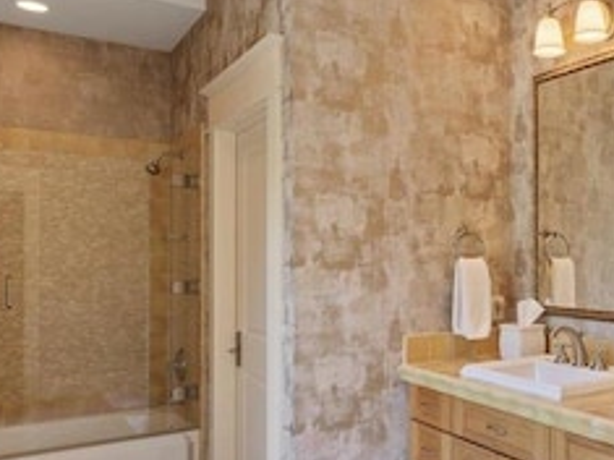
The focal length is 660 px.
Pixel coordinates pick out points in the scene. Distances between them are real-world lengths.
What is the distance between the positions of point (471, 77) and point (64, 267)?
8.95ft

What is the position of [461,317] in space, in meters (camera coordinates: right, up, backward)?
(0.65, -0.37, -2.66)

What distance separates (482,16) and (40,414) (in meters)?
3.27

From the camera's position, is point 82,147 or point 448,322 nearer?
point 448,322

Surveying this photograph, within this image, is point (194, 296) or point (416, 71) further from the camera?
point (194, 296)

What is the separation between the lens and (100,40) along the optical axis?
4469mm

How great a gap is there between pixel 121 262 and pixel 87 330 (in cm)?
44

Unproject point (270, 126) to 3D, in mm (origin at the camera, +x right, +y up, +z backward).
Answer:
(-100, 398, -2748)

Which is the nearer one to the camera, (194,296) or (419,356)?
(419,356)

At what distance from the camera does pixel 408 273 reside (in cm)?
271

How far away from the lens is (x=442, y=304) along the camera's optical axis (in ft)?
9.05

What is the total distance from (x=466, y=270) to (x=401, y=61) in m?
0.90

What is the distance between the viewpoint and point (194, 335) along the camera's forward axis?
417 centimetres

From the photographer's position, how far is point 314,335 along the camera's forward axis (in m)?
2.57

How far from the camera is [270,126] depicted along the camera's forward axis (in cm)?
275

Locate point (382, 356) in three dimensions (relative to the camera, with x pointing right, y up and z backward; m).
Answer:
(0.32, -0.51, -2.66)

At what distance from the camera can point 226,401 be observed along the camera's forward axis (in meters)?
3.57

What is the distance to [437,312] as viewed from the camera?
2750mm

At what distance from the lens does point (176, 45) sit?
4.50 meters

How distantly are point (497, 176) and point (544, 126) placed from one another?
12.4 inches

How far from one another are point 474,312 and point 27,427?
8.97 feet
